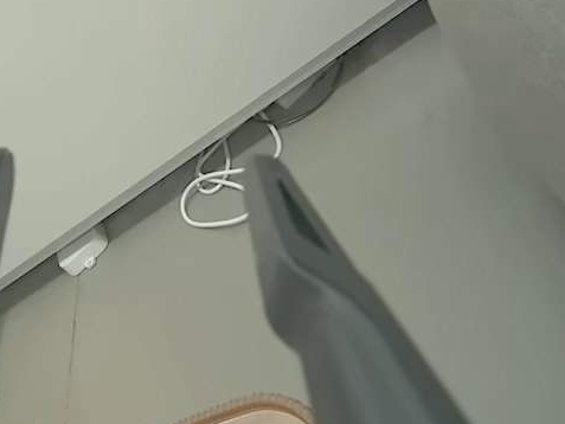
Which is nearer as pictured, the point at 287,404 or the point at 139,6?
the point at 287,404

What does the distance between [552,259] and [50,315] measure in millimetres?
731

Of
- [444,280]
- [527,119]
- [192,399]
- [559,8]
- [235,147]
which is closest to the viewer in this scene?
[559,8]

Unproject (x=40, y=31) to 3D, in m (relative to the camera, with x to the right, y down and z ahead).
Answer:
(-0.303, -0.229, 0.674)

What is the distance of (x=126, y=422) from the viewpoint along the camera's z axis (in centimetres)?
73.8

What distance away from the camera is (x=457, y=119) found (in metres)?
0.736

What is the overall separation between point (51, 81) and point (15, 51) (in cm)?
6.3

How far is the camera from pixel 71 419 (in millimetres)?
790

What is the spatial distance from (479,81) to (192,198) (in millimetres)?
544

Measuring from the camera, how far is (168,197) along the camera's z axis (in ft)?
3.139

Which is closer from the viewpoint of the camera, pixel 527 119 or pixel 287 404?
pixel 527 119

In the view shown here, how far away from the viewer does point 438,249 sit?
656 mm

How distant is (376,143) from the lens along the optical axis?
77.9cm

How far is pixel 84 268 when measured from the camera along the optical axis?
3.181 feet

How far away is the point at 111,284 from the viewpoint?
0.908 metres

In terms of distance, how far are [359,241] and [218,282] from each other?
0.198 metres

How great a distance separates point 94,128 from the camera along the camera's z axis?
2.601ft

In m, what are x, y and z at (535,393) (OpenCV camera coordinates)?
(0.197, 0.143, 0.540)

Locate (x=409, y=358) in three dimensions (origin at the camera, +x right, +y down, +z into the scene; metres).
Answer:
(0.014, 0.017, 0.076)

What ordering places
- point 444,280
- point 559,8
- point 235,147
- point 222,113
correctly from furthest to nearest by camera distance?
point 235,147, point 222,113, point 444,280, point 559,8

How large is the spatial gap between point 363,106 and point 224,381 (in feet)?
1.338

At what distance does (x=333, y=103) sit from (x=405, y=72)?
0.347 ft

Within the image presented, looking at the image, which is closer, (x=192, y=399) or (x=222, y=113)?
(x=192, y=399)
